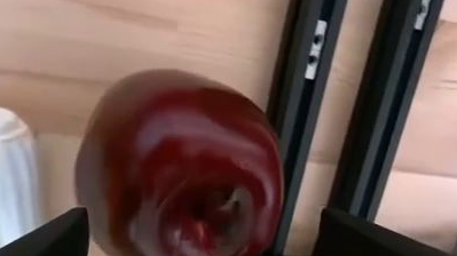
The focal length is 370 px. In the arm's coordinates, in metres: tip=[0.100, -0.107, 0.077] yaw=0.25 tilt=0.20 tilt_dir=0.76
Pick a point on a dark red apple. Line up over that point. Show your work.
Dark red apple: pixel (180, 174)
Where the gripper would land: (205, 209)
Gap right in the image ≈ -0.008 m
Gap up in the image ≈ 0.012 m
Image right, in the arm's axes = (cos(yaw), sin(yaw)) = (cos(0.25), sin(0.25)) = (0.969, 0.247)
Image up, in the arm's axes = (-sin(yaw), cos(yaw)) = (-0.247, 0.969)
Move = gap right × image right + gap up × image up = -0.008 × (0.969, 0.247) + 0.012 × (-0.247, 0.969) = (-0.011, 0.010) m
Target = tip + move = (0.100, -0.107) + (-0.011, 0.010) = (0.089, -0.097) m
Distance to move = √((-0.011)² + 0.010²) = 0.015 m
Already lined up (within 0.02 m)? 0.015 < 0.02, so yes
